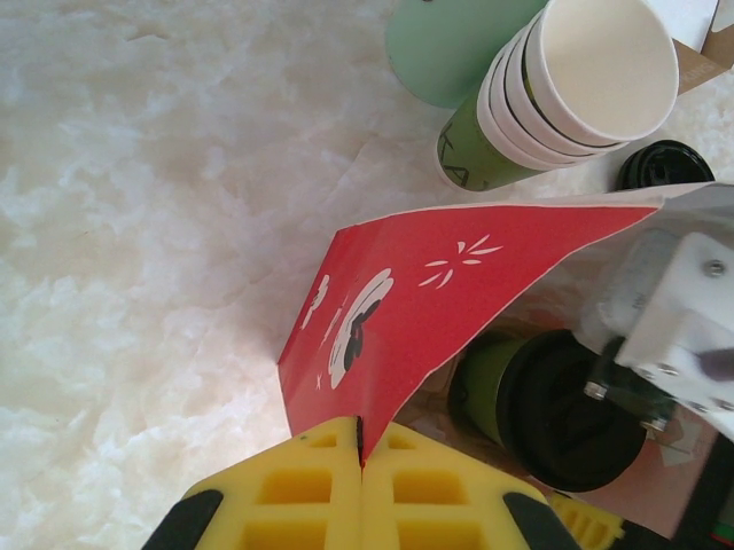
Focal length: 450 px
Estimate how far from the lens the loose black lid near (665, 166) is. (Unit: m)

0.402 m.

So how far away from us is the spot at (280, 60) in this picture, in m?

0.349 m.

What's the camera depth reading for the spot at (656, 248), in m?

0.139 m.

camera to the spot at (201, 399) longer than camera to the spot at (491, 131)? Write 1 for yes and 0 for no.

1

